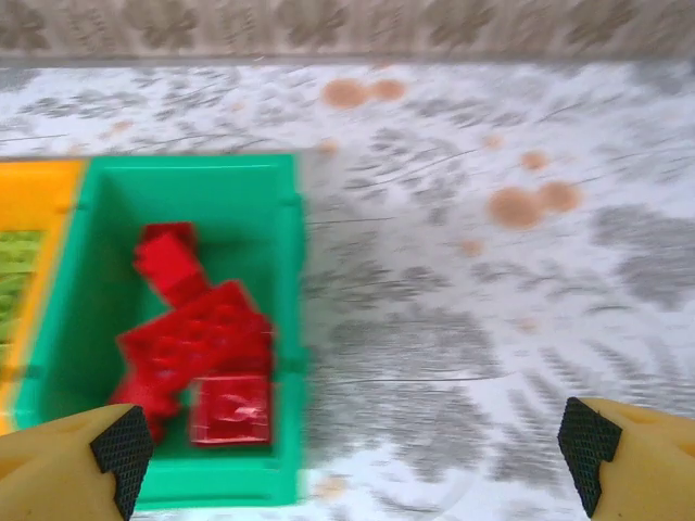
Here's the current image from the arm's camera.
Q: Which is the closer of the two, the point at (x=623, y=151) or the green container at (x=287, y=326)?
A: the green container at (x=287, y=326)
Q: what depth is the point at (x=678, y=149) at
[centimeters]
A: 36.0 centimeters
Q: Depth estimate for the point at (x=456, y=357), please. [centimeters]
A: 27.0 centimeters
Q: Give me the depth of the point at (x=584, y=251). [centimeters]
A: 31.0 centimeters
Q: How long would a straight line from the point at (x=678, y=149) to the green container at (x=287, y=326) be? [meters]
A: 0.373 meters
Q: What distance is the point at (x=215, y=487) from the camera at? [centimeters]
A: 19.7 centimeters
